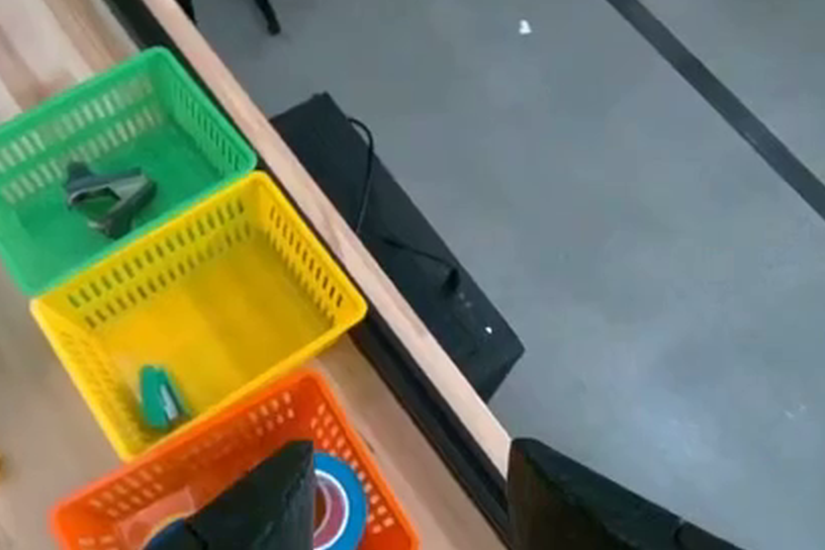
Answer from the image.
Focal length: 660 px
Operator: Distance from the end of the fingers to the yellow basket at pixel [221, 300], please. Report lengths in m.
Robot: approximately 0.331 m
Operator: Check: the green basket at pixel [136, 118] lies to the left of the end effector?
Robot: yes
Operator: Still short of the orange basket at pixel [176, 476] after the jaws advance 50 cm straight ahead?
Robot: no
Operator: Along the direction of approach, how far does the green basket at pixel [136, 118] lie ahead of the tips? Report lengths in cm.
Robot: approximately 37.2 cm
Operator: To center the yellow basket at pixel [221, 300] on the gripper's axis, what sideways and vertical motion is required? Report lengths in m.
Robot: left: 0.100 m, down: 0.060 m
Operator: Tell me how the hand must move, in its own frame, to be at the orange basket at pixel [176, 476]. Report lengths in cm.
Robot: left: 11.2 cm, down: 13.6 cm, forward: 22.0 cm
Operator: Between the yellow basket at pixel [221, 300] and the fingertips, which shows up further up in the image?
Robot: the yellow basket at pixel [221, 300]
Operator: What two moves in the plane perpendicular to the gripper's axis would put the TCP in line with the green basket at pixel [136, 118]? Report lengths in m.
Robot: left: 0.162 m, up: 0.049 m
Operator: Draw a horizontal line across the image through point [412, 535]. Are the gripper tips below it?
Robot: no
